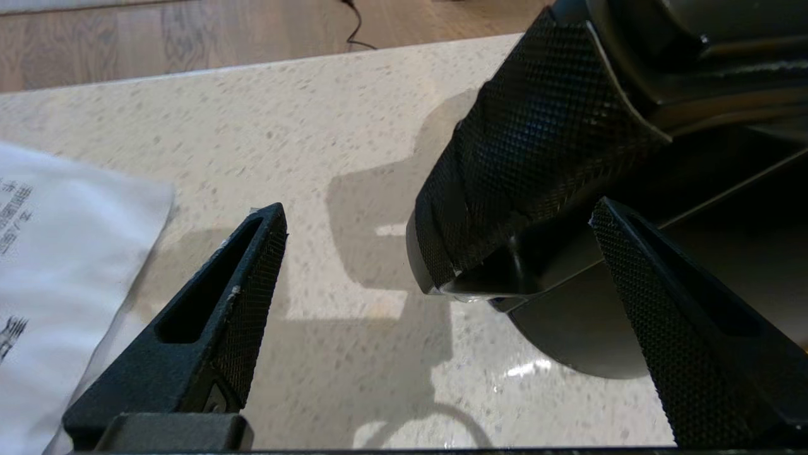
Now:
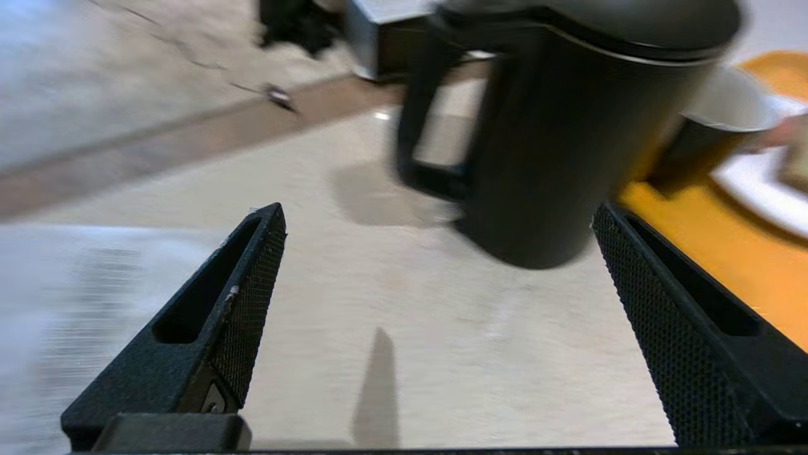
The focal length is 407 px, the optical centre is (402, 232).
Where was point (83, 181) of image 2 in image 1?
[116, 37]
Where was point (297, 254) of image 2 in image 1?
hidden
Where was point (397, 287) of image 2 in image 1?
[377, 328]
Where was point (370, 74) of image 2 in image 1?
out of view
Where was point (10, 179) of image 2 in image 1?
[41, 17]
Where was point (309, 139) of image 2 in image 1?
[317, 70]
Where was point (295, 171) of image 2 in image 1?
[284, 115]
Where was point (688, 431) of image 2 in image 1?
on the gripper
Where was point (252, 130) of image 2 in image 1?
[302, 19]
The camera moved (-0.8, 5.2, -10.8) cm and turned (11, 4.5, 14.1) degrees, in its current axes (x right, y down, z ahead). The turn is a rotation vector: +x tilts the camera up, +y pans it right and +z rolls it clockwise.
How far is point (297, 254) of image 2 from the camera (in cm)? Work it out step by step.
Match in image 1: hidden, so can't triangulate
Depth by eye ≈ 31.7 cm
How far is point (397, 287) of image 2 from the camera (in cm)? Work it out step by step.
Match in image 1: (377, 328)
Lens distortion: small
With the camera's turn undone = (377, 328) rotated by (-11, -4.5, -14.1) degrees = (378, 423)
Parallax in y = 423 - 287 = 136 px
Pixels from centre = 423 - 232 = 191 px
Depth = (focal length × move down - pixels from centre × move ahead) / parallax = (407 × 5.2 - 191 × (-10.8)) / 136 = (2116.4 - (-2062.8)) / 136 = 4179.2 / 136 = 30.7 cm
